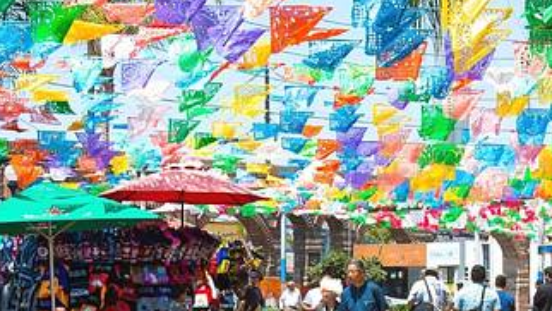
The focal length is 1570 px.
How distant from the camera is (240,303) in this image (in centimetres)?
3265

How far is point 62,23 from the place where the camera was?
17.0 m

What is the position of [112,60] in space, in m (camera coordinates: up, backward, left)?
(1.19, -19.84, 2.07)

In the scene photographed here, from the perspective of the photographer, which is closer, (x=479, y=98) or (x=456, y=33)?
(x=456, y=33)

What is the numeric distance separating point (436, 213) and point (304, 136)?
24629 millimetres

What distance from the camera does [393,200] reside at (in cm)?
4249

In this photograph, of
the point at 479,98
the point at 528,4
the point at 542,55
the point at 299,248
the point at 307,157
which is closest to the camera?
the point at 528,4

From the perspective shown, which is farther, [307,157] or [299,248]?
[299,248]

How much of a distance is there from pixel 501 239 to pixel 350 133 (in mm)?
40643

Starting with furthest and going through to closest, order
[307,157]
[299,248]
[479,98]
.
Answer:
[299,248]
[307,157]
[479,98]

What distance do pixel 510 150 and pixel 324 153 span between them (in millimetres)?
3469

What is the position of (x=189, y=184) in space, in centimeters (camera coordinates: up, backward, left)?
(-40, -2171, 120)

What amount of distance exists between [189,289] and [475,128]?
5.82 meters

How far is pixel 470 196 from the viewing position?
38.5m

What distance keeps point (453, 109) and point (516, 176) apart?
9.96 m

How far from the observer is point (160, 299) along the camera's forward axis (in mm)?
22061

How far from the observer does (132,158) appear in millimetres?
32444

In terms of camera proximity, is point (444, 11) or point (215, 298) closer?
point (444, 11)

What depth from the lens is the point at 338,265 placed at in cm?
5696

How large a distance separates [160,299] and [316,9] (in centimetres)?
648

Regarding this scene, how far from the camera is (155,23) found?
17921 mm

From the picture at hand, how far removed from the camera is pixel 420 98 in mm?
21764

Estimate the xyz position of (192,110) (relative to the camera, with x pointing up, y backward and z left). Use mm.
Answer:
(704, -24823, 1315)
